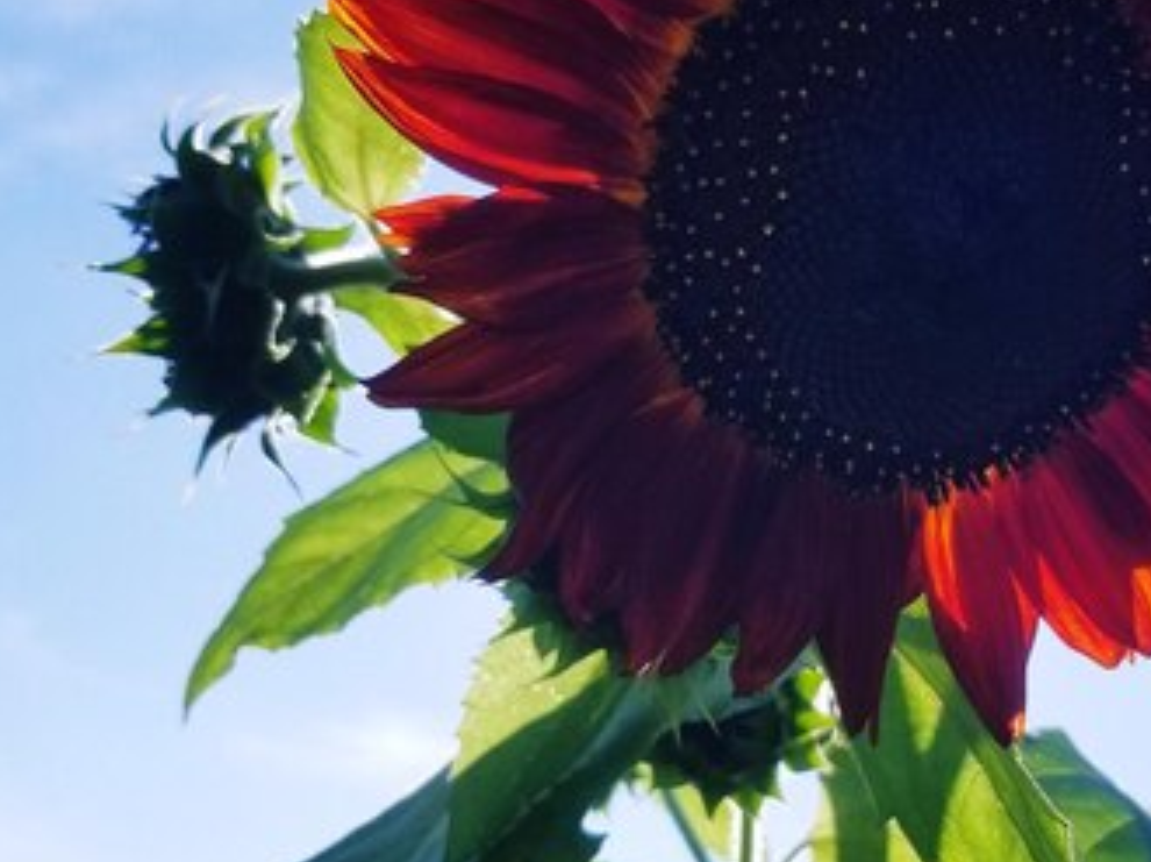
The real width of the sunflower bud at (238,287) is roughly 4.3 centimetres.
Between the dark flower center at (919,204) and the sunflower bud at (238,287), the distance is 8.9 centimetres.
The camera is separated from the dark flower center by 44.4 centimetres.
